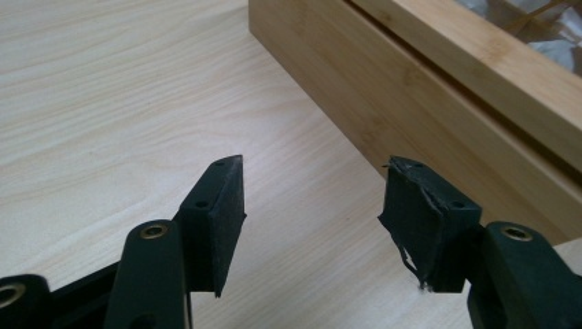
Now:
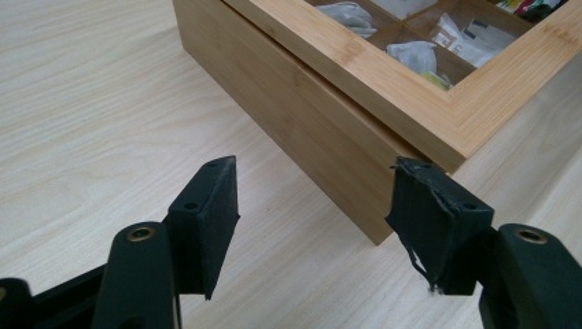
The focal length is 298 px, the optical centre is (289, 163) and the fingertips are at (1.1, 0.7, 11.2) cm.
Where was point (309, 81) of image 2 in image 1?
[428, 81]
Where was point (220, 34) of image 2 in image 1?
[306, 19]
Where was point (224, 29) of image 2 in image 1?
[314, 13]
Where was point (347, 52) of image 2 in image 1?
[494, 50]
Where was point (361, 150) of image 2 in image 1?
[484, 165]
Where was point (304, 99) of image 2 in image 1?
[413, 100]
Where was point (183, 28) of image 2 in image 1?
[255, 9]
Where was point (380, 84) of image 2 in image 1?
[543, 92]
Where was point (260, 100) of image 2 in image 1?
[344, 96]
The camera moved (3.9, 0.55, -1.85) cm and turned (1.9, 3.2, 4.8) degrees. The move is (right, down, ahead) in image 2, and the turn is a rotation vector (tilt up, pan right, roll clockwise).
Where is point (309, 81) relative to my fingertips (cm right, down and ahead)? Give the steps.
Same point in image 1: (428, 81)
Lens distortion: small
With the camera's turn undone = (428, 81) rotated by (-1.9, -3.2, -4.8) degrees = (400, 83)
Disparity in x = 400 − 309 = 91 px
Pixels from centre = 400 − 289 = 111 px
Depth = (focal length × move right − pixels from centre × move ahead) / disparity = (298 × 3.9 − 111 × (-1.85)) / 91 = (1162.2 − (-205.35)) / 91 = 1367.55 / 91 = 15.0 cm
Right of the camera = (x − centre x) × depth / focal length = (309 − 289) × 15.0 / 298 = 1.0 cm
Down from the camera = (y − centre y) × depth / focal length = (81 − 163) × 15.0 / 298 = -4.1 cm
From the fingertips = (right, down, depth) − fingertips = (1.0, -4.1, 15.0) − (1.1, 0.7, 11.2) = (-0.1, -4.8, 3.8) cm
Between the fingers? no
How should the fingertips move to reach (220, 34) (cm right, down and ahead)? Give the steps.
Same point in image 1: (306, 19)
Lens distortion: small
With the camera's turn undone = (306, 19) rotated by (-1.9, -3.2, -4.8) degrees = (278, 31)
Disparity in x = 278 − 220 = 58 px
Pixels from centre = 278 − 289 = -11 px
Depth = (focal length × move right − pixels from centre × move ahead) / disparity = (298 × 3.9 − (-11) × (-1.85)) / 58 = (1162.2 − 20.35) / 58 = 1141.85 / 58 = 19.7 cm
Right of the camera = (x − centre x) × depth / focal length = (220 − 289) × 19.7 / 298 = -4.6 cm
Down from the camera = (y − centre y) × depth / focal length = (34 − 163) × 19.7 / 298 = -8.5 cm
From the fingertips = (right, down, depth) − fingertips = (-4.6, -8.5, 19.7) − (1.1, 0.7, 11.2) = (-5.7, -9.2, 8.5) cm
Between the fingers? no
